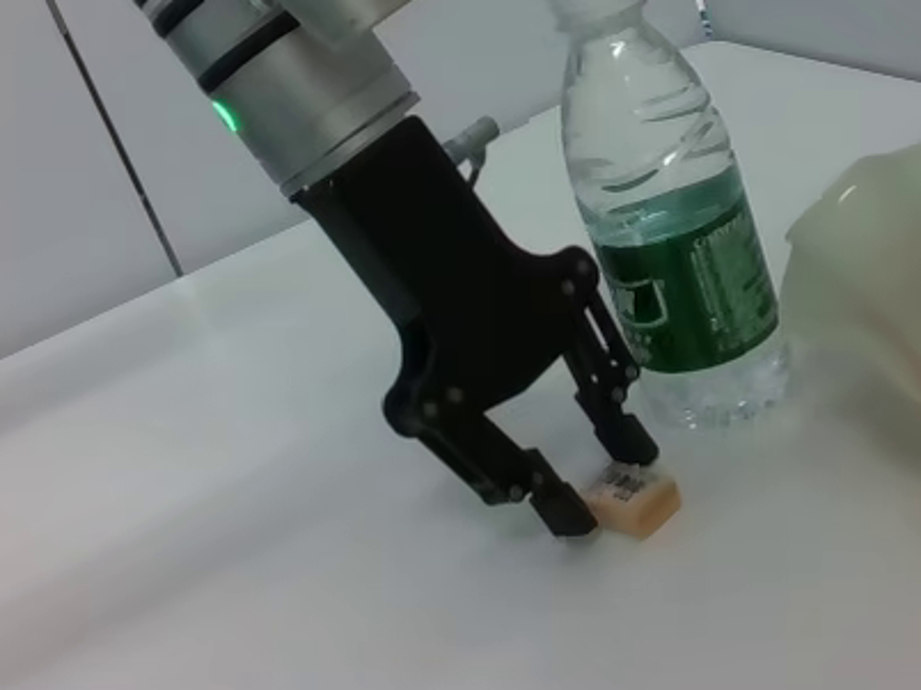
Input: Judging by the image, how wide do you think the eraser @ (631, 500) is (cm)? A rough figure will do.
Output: 3 cm.
